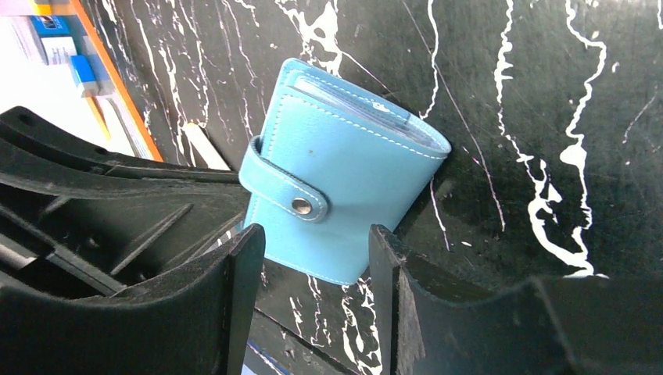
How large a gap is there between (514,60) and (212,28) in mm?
212

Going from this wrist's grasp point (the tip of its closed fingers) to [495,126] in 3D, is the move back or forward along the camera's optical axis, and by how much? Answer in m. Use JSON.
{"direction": "back", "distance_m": 0.023}

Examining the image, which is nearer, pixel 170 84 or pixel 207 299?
pixel 207 299

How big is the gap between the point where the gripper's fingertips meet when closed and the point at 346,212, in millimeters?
20

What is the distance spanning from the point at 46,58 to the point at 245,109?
42.8 centimetres

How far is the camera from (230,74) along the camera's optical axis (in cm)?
24.8

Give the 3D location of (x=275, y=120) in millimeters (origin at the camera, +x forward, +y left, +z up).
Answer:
(139, 23, 29)

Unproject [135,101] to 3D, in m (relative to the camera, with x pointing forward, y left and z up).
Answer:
(0.438, 0.256, 0.117)

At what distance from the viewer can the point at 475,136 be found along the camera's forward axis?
13.2cm

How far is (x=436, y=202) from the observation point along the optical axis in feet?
0.511

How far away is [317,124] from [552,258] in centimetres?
10.4

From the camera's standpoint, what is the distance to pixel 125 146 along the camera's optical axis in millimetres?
467

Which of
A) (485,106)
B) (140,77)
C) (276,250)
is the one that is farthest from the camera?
(140,77)

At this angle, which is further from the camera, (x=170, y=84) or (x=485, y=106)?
(x=170, y=84)

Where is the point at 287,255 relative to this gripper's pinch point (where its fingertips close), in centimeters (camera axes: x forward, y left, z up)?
(3.5, 1.6, -1.7)

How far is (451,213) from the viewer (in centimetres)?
15.2

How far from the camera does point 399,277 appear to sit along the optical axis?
8.6 cm

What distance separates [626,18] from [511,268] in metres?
0.093

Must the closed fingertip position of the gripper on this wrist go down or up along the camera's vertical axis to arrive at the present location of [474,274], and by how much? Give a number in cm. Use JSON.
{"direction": "down", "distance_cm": 2.0}

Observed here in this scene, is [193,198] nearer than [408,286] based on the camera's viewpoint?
No

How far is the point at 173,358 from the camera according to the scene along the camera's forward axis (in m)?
0.063

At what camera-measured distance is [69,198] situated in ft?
0.462

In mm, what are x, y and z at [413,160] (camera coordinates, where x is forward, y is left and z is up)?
(137, -33, 12)

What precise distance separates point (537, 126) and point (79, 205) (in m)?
0.190

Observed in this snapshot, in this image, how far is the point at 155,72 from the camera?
0.353 meters

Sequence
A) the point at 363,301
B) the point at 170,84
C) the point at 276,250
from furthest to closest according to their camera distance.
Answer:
the point at 170,84 → the point at 363,301 → the point at 276,250

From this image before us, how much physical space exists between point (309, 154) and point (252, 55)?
0.373 ft
